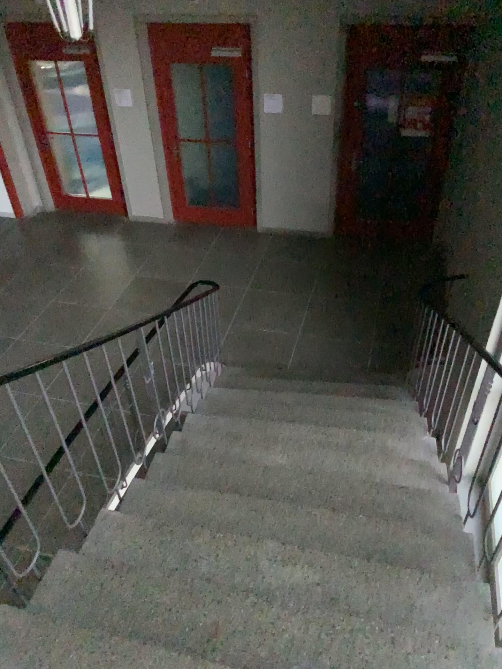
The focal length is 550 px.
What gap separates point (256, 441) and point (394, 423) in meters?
1.04

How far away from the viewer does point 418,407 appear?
13.4 feet

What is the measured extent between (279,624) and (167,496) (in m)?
0.96

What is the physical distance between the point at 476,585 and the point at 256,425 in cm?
172

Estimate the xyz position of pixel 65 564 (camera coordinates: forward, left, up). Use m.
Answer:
(2.08, 0.69, -0.89)

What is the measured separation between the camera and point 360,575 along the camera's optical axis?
2.15 m

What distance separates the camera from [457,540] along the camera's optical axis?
2.44 metres

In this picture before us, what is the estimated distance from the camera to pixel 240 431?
11.6 feet

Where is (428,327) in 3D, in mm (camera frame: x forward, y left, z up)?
(4266, -1378, 5)

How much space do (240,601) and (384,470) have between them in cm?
136

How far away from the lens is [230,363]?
488 cm

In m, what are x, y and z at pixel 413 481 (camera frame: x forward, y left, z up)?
(2.97, -0.88, -0.82)

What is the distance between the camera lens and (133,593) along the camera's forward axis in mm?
1973

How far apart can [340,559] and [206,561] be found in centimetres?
54

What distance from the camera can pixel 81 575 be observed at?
2023 millimetres

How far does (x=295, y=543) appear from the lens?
7.64 feet

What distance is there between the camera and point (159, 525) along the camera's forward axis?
2410 mm
